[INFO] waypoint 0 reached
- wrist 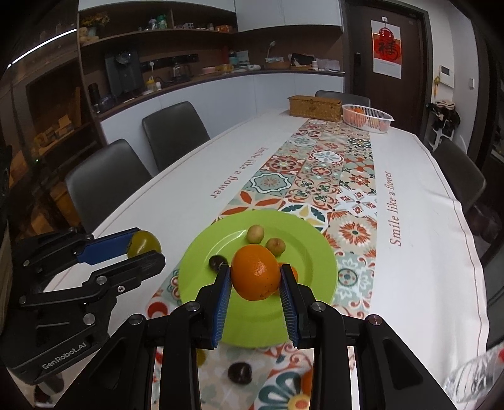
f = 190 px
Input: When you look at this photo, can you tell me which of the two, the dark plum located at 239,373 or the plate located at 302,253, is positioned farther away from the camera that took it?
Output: The plate.
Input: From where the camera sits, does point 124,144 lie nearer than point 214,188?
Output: No.
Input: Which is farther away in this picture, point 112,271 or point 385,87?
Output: Point 385,87.
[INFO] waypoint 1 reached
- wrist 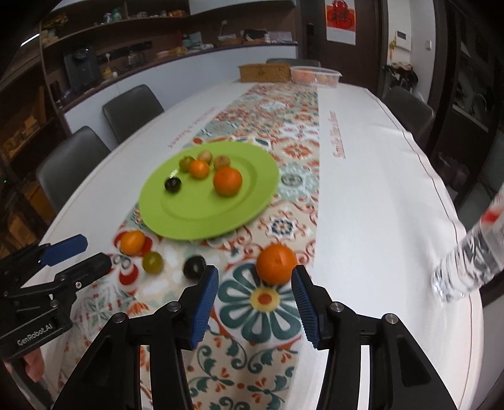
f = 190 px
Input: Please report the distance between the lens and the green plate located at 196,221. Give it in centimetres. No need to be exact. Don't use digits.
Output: Twenty-four centimetres.
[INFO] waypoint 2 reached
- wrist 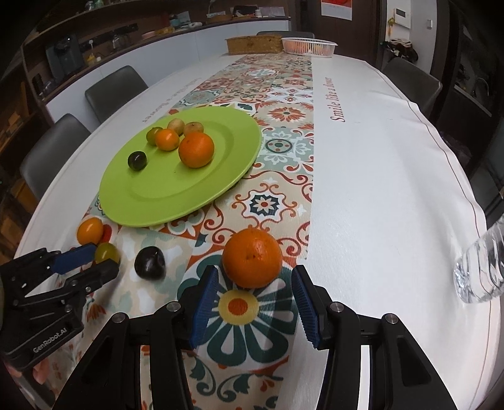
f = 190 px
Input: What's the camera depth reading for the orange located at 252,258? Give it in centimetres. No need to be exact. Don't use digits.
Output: Eleven centimetres.
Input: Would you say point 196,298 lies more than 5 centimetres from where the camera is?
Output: Yes.
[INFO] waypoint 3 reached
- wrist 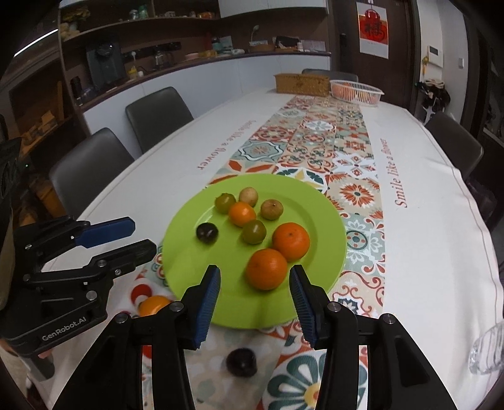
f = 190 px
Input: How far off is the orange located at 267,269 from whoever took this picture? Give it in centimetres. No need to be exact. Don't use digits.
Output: Seventeen centimetres.
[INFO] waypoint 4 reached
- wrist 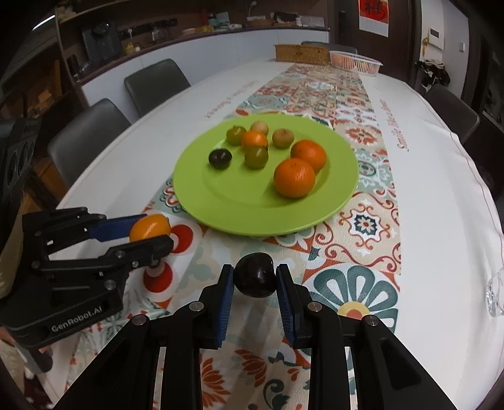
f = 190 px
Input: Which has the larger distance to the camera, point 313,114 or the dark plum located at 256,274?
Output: Point 313,114.
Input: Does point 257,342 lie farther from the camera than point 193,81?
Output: No.
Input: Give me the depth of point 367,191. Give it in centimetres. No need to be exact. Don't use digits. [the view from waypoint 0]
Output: Thirty-eight centimetres.
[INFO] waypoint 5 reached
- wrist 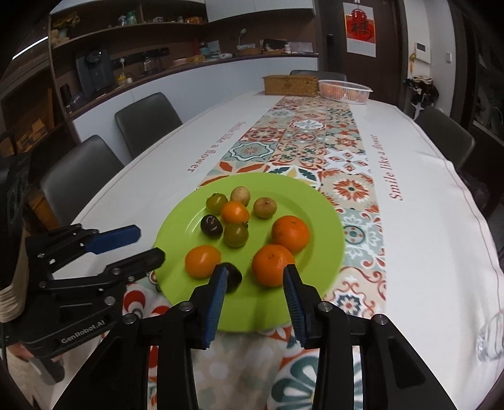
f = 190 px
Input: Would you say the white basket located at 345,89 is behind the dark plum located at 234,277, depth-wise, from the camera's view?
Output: Yes.
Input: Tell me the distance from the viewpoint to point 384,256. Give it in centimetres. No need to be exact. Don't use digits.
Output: Nineteen centimetres.
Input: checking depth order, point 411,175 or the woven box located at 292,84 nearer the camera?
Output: Point 411,175.
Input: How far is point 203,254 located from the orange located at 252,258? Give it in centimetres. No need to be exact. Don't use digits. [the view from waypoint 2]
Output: Six centimetres.
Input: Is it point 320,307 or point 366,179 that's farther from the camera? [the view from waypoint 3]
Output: Point 366,179.
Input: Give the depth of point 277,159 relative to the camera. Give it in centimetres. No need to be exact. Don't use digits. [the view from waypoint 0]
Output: Fifty-one centimetres.
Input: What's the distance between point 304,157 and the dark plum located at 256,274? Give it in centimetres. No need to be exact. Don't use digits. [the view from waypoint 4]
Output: Thirteen centimetres.
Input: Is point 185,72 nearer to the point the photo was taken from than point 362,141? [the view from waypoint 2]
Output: No.
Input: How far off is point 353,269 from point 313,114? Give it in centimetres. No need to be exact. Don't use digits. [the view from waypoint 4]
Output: Twenty-nine centimetres.
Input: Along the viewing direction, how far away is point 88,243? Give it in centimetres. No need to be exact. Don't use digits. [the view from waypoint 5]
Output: Twelve centimetres.
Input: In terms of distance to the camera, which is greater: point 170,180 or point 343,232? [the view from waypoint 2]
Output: Point 170,180.
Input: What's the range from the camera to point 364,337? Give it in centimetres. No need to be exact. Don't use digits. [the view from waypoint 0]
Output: Six centimetres.
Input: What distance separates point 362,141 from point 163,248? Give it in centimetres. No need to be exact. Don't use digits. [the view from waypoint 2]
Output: Twenty-seven centimetres.
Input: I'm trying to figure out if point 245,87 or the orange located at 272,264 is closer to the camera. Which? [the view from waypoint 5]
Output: The orange located at 272,264.
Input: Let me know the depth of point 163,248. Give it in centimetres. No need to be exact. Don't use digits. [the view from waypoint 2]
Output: Sixteen centimetres.
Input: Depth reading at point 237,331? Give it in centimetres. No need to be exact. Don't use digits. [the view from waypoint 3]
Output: Sixteen centimetres.
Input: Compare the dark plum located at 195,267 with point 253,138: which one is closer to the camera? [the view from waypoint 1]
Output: The dark plum located at 195,267.
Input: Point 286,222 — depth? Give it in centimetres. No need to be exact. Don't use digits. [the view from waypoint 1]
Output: Twenty-four centimetres.
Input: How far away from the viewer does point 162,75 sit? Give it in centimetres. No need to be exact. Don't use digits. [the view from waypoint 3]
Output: Eighty-five centimetres.
